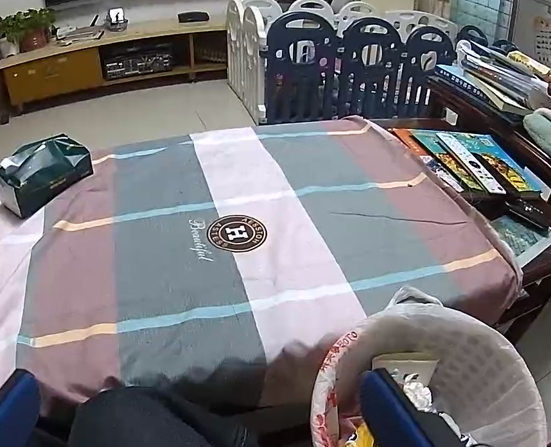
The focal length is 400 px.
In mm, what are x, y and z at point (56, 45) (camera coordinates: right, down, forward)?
(-1306, -1174, 2028)

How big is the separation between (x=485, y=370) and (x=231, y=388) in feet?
1.062

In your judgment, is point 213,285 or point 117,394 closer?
point 117,394

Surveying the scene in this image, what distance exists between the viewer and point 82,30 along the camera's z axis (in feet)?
7.222

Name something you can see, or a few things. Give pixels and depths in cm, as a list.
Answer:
- bin (485, 363): 43.0 cm
- green tissue box (42, 174): 55.6 cm

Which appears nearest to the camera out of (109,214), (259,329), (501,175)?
(259,329)

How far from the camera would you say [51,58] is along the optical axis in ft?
6.470

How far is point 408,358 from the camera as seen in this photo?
46.8 centimetres

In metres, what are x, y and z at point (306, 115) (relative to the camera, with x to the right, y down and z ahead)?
(0.170, -0.546, 1.960)

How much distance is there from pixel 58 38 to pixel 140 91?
70.4 cm

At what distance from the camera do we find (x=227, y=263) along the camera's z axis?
504 mm

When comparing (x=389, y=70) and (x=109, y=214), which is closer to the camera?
(x=109, y=214)

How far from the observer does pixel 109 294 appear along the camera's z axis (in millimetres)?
443

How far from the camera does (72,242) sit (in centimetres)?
51.1

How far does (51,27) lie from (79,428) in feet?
8.990

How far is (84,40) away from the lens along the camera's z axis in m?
2.050

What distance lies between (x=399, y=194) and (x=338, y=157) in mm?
150

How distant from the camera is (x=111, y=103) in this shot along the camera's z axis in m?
2.204
